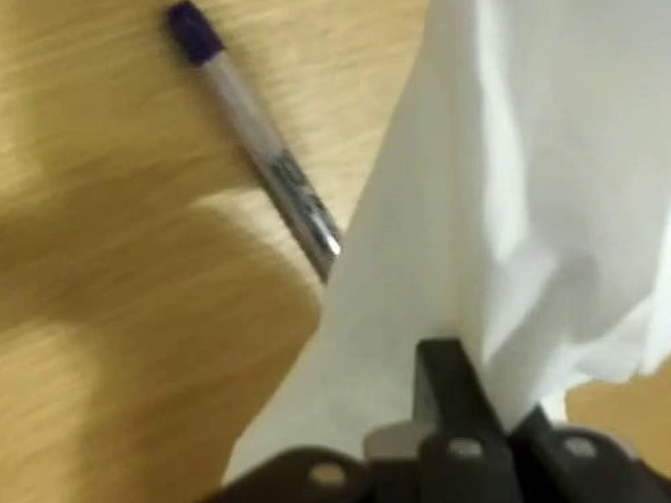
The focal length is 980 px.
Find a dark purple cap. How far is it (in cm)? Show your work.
Location: (187, 23)
Edges: (174, 4), (209, 58)
Apparent size = sqrt((209 - 174)^2 + (58 - 4)^2) = 64 px
Real size: about 1.4 cm
Distance = focal length * real size / apparent size = 980 * 1.4 / 64 = 21.4 cm
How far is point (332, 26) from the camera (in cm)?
24.4
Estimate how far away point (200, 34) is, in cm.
22.8
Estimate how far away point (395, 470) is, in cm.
13.0
